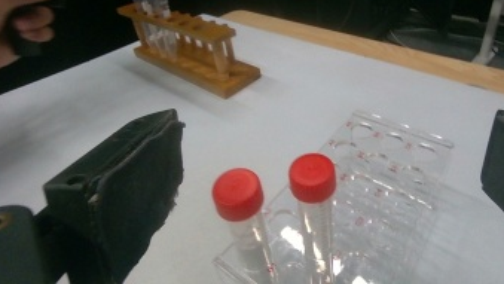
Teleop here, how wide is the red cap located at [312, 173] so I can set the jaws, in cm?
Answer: 1.9 centimeters
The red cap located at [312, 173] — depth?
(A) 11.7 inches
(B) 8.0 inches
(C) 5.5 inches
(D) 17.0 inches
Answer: C
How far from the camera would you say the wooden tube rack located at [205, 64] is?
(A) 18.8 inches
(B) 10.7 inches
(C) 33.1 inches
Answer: A
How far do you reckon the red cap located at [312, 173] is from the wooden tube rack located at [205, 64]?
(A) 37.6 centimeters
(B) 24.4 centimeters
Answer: A
